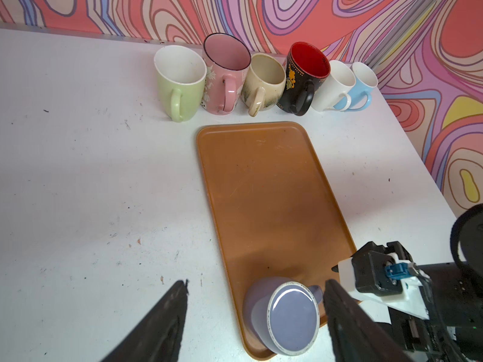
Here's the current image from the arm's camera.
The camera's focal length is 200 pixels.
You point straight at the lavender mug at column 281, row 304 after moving 3.4 cm right and 16.0 cm down.
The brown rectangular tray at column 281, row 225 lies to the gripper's right.
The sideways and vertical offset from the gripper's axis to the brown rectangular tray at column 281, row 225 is 5.3 cm right and 16.2 cm down.
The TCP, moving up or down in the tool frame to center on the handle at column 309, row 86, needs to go 5.9 cm up.
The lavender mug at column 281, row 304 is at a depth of 25.5 cm.
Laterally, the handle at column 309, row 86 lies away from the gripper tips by 11.9 cm right.
